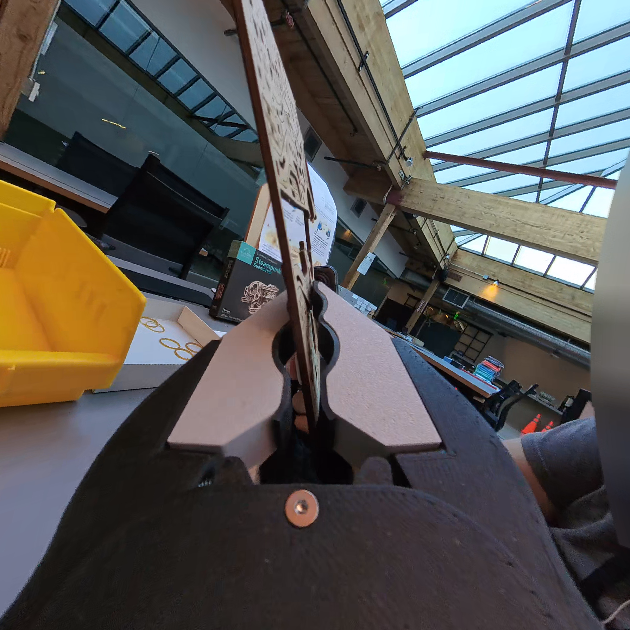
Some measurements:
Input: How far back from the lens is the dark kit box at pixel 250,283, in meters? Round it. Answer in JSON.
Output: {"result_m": 0.64}
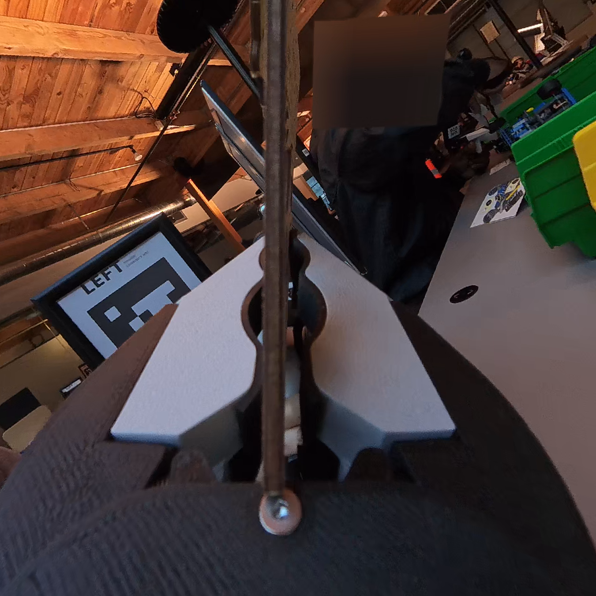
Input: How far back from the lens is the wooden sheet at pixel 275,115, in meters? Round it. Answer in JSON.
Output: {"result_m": 0.06}
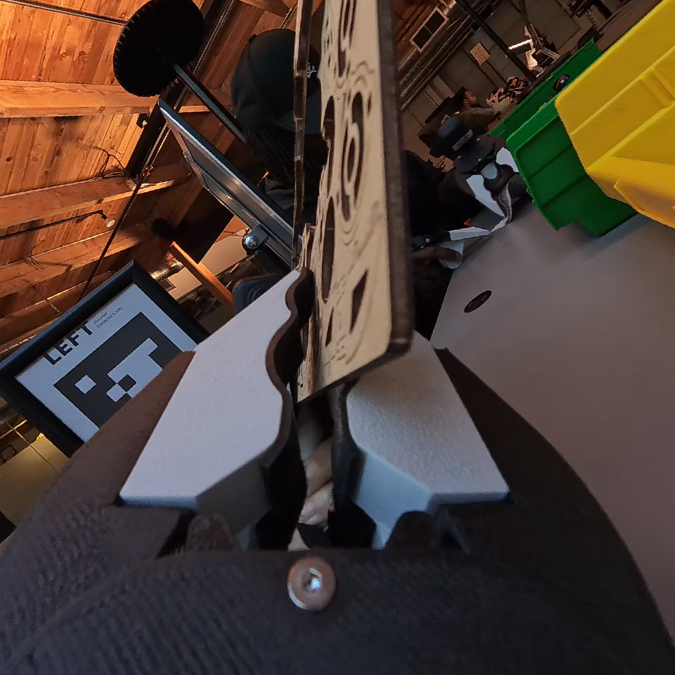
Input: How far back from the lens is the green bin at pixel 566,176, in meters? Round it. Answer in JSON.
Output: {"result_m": 0.32}
